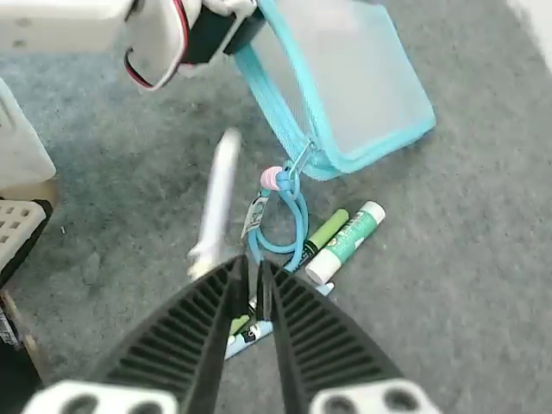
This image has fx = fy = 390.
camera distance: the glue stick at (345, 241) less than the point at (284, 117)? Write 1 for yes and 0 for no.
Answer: 0
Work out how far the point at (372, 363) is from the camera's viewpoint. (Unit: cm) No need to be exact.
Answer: 9 centimetres
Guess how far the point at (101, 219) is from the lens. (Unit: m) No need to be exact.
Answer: 0.28 metres
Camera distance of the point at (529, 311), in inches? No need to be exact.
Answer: 14 inches
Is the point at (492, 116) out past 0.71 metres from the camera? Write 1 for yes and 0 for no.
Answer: 0
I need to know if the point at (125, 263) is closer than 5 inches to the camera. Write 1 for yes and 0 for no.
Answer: 0
